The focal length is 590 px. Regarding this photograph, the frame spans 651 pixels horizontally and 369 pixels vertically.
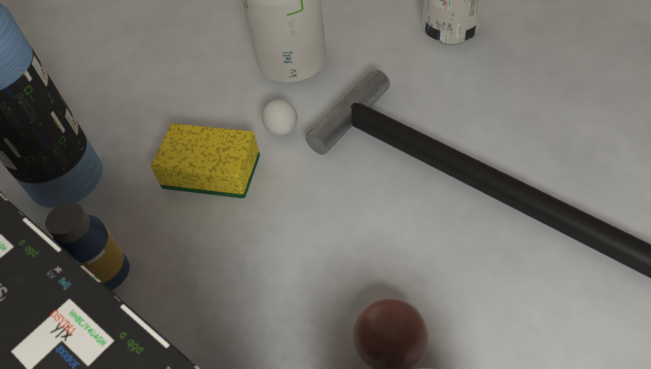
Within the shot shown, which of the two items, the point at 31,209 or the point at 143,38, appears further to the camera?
the point at 143,38

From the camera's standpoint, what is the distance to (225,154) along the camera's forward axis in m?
0.558

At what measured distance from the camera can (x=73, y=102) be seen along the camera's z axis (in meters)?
0.673

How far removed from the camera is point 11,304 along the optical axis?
20.8 cm

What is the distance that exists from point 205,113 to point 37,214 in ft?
0.645

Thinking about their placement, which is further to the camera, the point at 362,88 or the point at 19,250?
the point at 362,88

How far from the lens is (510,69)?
644 millimetres

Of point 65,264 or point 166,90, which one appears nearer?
point 65,264

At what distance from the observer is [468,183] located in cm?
54.3

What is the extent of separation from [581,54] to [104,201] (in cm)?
52.7

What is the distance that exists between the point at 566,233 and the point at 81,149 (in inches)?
17.62

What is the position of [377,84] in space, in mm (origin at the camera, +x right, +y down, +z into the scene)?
(54, -104, 615)

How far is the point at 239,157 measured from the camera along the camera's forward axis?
1.818ft

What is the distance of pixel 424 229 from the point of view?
53.2 centimetres

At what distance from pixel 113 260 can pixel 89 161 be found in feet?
0.411

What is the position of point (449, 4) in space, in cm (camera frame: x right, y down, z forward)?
(13.2, -19.1, 63.0)

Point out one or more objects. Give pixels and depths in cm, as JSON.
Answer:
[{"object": "hammer", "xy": [474, 173], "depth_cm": 53.6}, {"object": "ball", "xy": [391, 334], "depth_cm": 41.8}, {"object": "sponge", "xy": [206, 160], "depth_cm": 55.5}]

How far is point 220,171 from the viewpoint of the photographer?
21.50 inches
